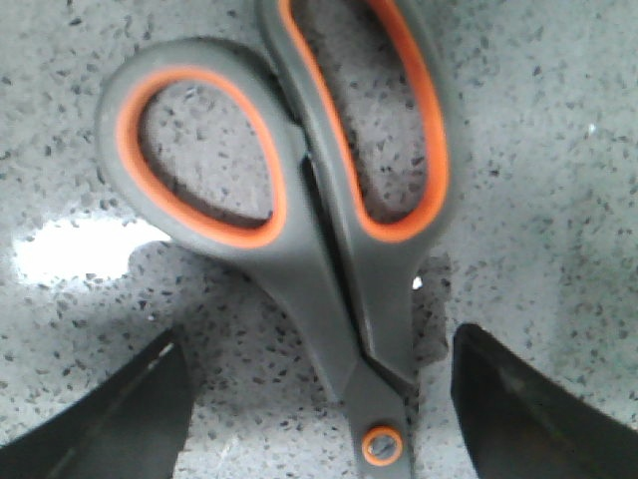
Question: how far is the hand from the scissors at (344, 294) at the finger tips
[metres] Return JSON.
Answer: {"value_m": 0.017}

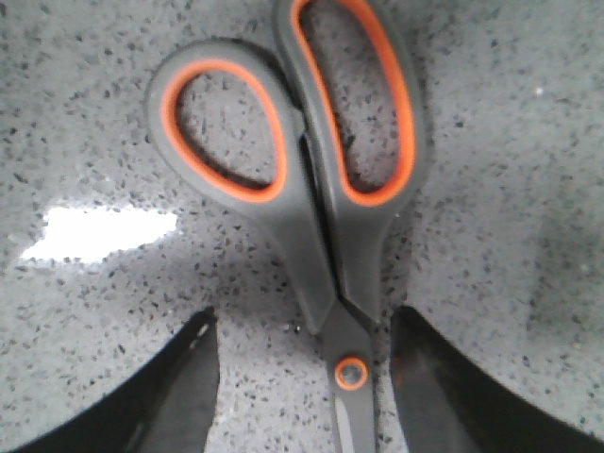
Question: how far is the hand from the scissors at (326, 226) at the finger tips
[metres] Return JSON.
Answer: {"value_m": 0.039}

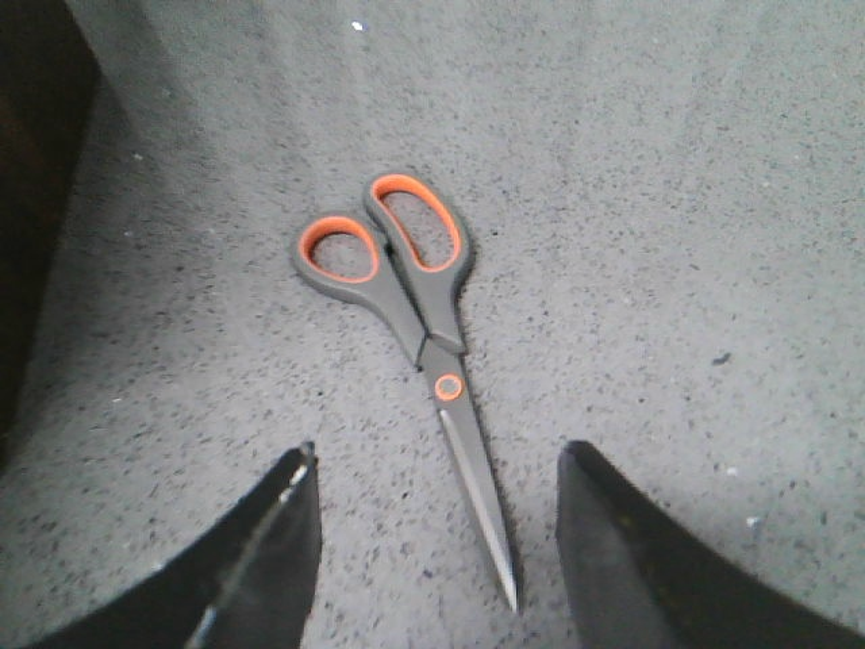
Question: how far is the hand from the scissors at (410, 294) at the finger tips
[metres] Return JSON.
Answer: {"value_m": 0.181}

